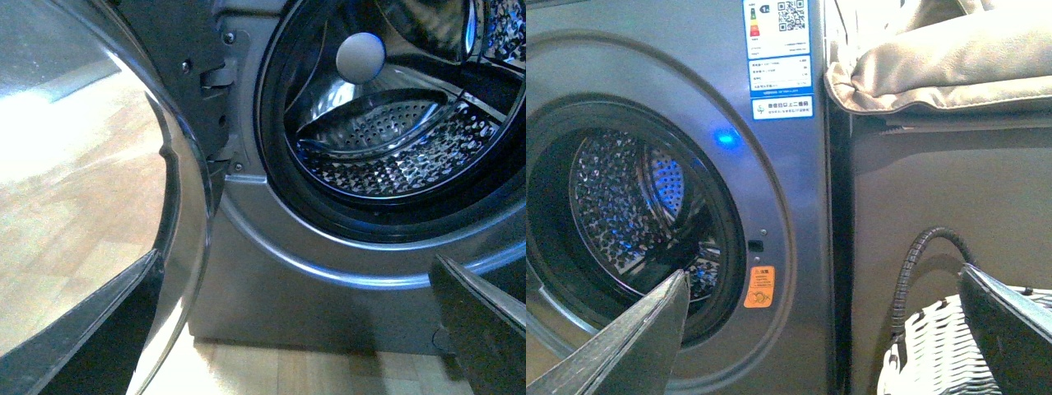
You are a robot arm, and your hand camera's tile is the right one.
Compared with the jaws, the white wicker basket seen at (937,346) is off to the right.
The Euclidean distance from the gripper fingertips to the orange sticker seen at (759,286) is 32 cm.
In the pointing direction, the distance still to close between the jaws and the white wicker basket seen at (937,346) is 13 cm.
